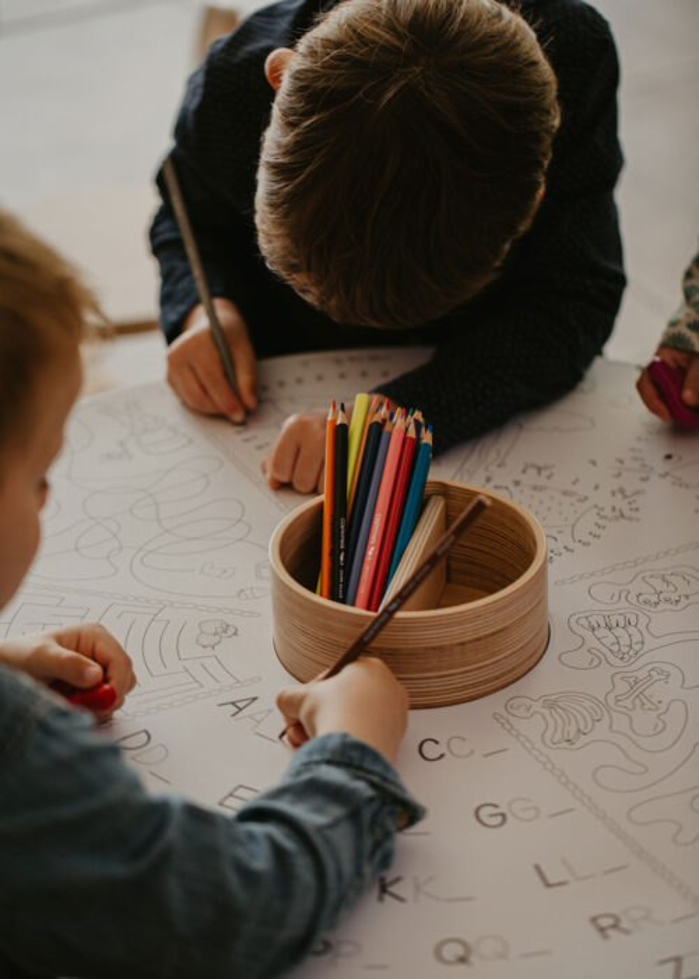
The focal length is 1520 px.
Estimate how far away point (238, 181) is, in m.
1.384
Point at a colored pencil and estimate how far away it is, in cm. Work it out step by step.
Position in the image: (406, 588)
Edges: (280, 739), (484, 498)
Span in pixels = √((484 − 280)² + (739 − 498)²) = 316 px
Physical span ≈ 18.4 cm
Depth = focal length × physical span / span in pixels = 1520 × 18.4 / 316 = 88.5 cm
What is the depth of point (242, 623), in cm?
102.1
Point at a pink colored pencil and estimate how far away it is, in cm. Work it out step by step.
Position in the image: (380, 513)
Edges: (359, 607), (401, 409)
Span in pixels = √((401 − 359)² + (607 − 409)²) = 202 px
Physical span ≈ 13.0 cm
Depth = focal length × physical span / span in pixels = 1520 × 13.0 / 202 = 97.8 cm
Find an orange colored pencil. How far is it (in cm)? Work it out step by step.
Position in the image: (329, 506)
Edges: (325, 597), (333, 399)
Span in pixels = √((333 − 325)² + (597 − 399)²) = 198 px
Physical span ≈ 12.8 cm
Depth = focal length × physical span / span in pixels = 1520 × 12.8 / 198 = 98.3 cm
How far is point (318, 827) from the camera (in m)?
0.806
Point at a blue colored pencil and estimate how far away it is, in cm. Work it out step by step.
Position in the image: (368, 515)
Edges: (348, 604), (392, 418)
Span in pixels = √((392 − 348)² + (604 − 418)²) = 191 px
Physical span ≈ 12.2 cm
Depth = focal length × physical span / span in pixels = 1520 × 12.2 / 191 = 97.1 cm
